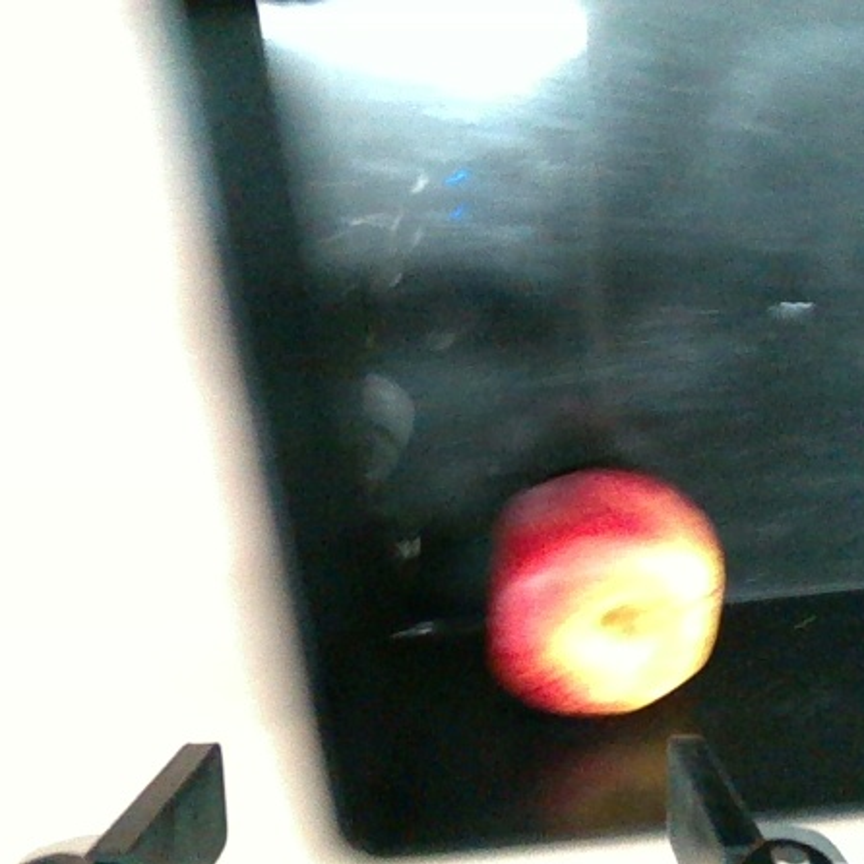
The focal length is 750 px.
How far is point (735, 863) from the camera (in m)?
0.110
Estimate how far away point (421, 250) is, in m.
0.241
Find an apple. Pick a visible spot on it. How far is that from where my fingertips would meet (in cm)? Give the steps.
Where the fingertips would meet: at (450, 757), depth ≈ 16.4 cm
Apple: at (611, 591), depth ≈ 21.5 cm
Forward = object depth - fingertip depth = 21.5 - 16.4 = 5.1 cm
Right of the fingertips ≈ 4.3 cm
Down from the fingertips ≈ -2.8 cm
Straight-line distance = √(forward² + right² + down²) = √(5.1² + 4.3² + (-2.8)²) = 7.2 cm
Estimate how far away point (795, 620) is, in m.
0.281
